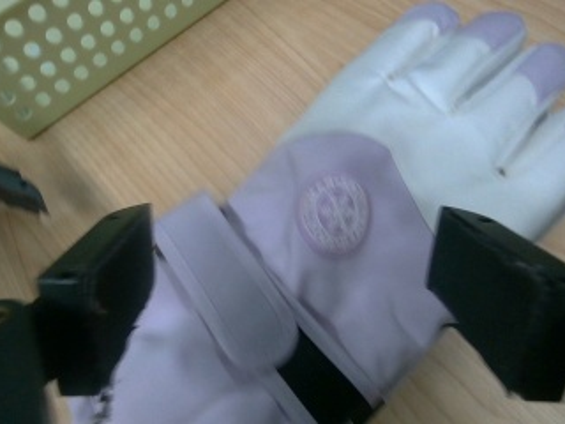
Depth to the top glove located at [375, 177], please. A rough figure will do. 15cm
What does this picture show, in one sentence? It shows a pale purple and white glove lying on a wood-grain surface between the dark jaws of a gripper, with a perforated green basket nearby.
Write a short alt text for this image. A lavender and white glove on a wooden-looking surface beside a green perforated basket.
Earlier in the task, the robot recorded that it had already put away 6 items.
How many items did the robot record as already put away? It recorded 6 items as already put away.
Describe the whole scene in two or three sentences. A lavender and white glove with a round emblem and a strap across its cuff lies on a light wood-grain surface. Part of a green container with round holes is visible at the top left. Dark gripper jaws show on the left and right sides of the view.
